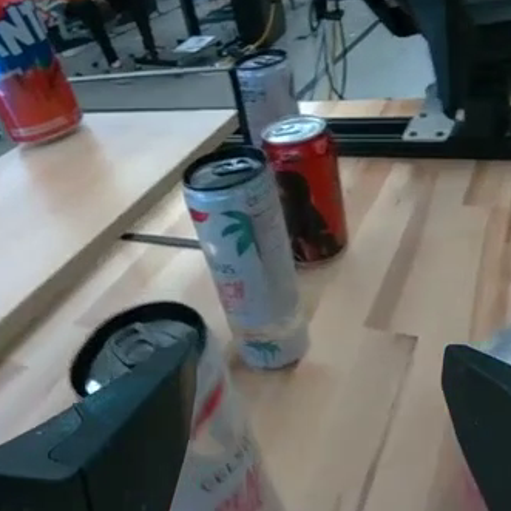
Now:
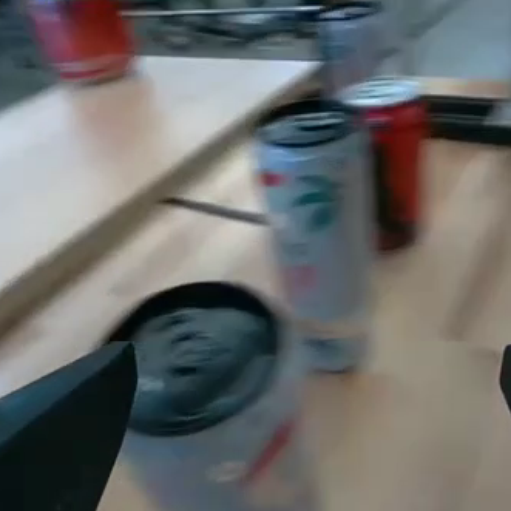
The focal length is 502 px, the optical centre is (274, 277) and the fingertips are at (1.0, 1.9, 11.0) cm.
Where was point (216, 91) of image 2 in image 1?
[155, 139]
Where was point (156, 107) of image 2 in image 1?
[104, 158]
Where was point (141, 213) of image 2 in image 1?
[103, 250]
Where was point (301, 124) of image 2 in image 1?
[218, 170]
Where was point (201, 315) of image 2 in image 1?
[149, 329]
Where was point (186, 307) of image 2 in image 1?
[137, 325]
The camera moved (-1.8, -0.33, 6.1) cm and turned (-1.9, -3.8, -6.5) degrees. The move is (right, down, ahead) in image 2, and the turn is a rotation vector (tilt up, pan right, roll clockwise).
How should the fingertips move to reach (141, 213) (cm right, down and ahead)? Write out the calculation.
Same point in image 1: (103, 250)
Lens distortion: small
Corrected for the turn = (103, 250) rotated by (1.9, 3.8, 6.5) degrees = (144, 217)
Shift in y = 217 - 213 = 4 px, too small to triangulate
Depth by eye ≈ 23.6 cm
Right of the camera = (x - centre x) * depth / focal length = (141 - 274) * 23.6 / 502 = -6.3 cm
Down from the camera = (y - centre y) * depth / focal length = (213 - 277) * 23.6 / 502 = -3.0 cm
From the fingertips = (right, down, depth) - fingertips = (-6.3, -3.0, 23.6) - (1.0, 1.9, 11.0) = (-7.3, -4.9, 12.6) cm
Would the fingertips close on that exact spot? no
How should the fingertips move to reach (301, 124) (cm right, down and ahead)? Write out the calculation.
Same point in image 1: (218, 170)
Lens distortion: small
Corrected for the turn = (218, 170) rotated by (1.9, 3.8, 6.5) degrees = (265, 149)
Shift in x = 265 - 301 = -36 px
Pixels from centre = 265 - 274 = -9 px
Depth = (focal length * move right - pixels from centre * move ahead) / shift = (502 * (-1.8) - (-9) * 6.1) / (-36) = (-903.6 - (-54.9)) / (-36) = -848.7 / (-36) = 23.6 cm
Right of the camera = (x - centre x) * depth / focal length = (301 - 274) * 23.6 / 502 = 1.3 cm
Down from the camera = (y - centre y) * depth / focal length = (124 - 277) * 23.6 / 502 = -7.2 cm
From the fingertips = (right, down, depth) - fingertips = (1.3, -7.2, 23.6) - (1.0, 1.9, 11.0) = (0.3, -9.1, 12.6) cm
Would the fingertips close on that exact spot? no
